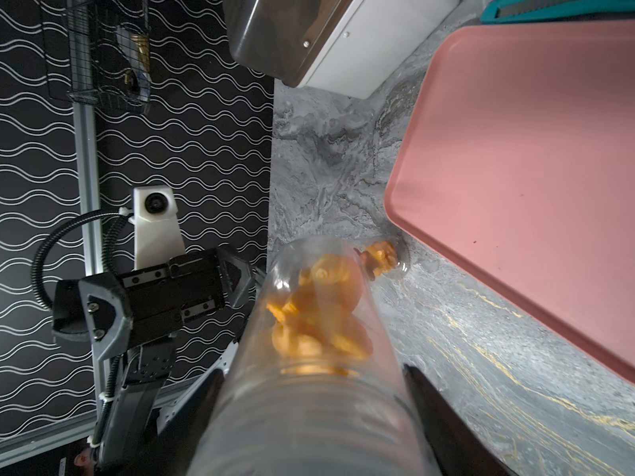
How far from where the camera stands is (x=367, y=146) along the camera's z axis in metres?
0.424

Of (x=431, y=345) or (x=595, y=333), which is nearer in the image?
(x=595, y=333)

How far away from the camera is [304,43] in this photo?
0.967 feet

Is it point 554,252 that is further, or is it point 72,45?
point 72,45

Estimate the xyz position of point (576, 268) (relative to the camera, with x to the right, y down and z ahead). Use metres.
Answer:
(0.222, 0.024, 0.230)

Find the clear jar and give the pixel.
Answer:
(309,420)

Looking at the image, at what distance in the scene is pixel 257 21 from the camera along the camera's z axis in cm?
26.9

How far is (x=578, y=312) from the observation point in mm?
231

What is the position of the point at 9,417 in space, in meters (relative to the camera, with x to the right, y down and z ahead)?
(-0.631, 0.344, 0.547)

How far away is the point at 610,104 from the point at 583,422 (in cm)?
24.7

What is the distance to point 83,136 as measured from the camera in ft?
1.697

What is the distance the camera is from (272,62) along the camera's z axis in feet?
1.028

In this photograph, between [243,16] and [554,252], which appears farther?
[243,16]

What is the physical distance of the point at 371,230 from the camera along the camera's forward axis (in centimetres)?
42.7

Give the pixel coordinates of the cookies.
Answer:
(317,313)

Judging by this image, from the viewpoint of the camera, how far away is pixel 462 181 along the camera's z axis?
0.303 m

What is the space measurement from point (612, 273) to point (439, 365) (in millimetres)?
196

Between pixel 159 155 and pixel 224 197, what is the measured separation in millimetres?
175

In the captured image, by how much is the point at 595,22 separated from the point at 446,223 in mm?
194
